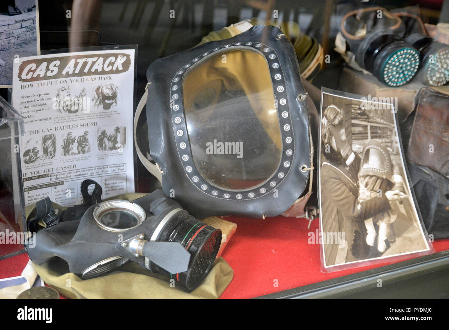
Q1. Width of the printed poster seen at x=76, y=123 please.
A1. Around 0.171 meters across.

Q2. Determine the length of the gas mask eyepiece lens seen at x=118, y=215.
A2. Estimated 0.074 meters.

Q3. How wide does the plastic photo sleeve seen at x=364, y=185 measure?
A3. roughly 0.149 meters

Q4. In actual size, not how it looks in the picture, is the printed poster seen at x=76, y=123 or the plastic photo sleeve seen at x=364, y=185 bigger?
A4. I think the plastic photo sleeve.

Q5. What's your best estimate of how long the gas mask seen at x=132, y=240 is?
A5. Roughly 0.264 meters at its longest.

